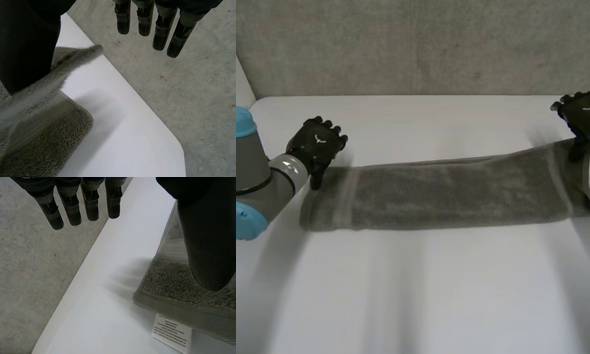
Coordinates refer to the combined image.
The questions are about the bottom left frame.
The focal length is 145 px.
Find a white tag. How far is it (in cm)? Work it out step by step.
Location: (172, 332)
Opposite edges: (167, 345), (177, 322)
Span in the image = √((177 − 167)² + (345 − 322)²) = 25 px
True span ≈ 2.5 cm
Depth = focal length × true span / span in the image = 145 × 2.5 / 25 = 14.5 cm
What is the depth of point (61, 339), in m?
0.352
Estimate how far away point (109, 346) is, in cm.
21.3
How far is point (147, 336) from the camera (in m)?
0.173
